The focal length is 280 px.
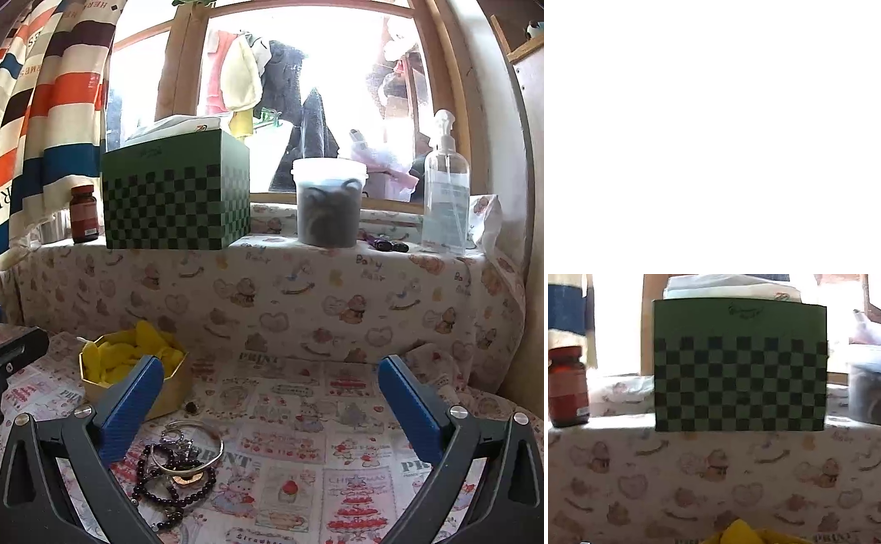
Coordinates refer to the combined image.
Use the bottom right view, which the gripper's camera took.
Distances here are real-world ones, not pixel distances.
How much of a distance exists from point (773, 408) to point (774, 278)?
676 millimetres

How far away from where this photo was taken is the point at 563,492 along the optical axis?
0.306 metres

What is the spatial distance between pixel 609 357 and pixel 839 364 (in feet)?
1.342

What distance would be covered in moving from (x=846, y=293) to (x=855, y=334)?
0.656 metres

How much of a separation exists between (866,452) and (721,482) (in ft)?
0.595

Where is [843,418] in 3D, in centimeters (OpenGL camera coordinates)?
(17.4, -0.8, -36.0)

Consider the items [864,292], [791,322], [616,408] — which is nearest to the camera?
[791,322]

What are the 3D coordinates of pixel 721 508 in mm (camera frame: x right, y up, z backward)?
(7, -114, -313)

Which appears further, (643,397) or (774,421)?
(643,397)

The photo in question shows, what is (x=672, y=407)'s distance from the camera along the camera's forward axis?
10.81 inches

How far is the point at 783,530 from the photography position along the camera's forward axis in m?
0.319

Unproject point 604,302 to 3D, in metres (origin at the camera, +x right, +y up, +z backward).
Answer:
(-0.198, 0.204, -0.471)

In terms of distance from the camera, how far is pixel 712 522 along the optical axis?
31.5cm

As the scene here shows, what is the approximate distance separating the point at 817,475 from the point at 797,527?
0.072 metres

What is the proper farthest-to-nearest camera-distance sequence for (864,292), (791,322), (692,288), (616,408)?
(864,292)
(616,408)
(692,288)
(791,322)

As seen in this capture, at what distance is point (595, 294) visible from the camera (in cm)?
35.3

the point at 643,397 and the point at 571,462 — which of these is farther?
the point at 643,397

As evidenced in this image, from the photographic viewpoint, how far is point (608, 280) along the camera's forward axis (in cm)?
47.2

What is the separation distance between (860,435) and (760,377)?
147mm

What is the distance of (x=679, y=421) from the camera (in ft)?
0.910

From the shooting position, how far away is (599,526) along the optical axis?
0.312 m

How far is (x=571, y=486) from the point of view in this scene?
306 mm

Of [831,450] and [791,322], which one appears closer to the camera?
[791,322]
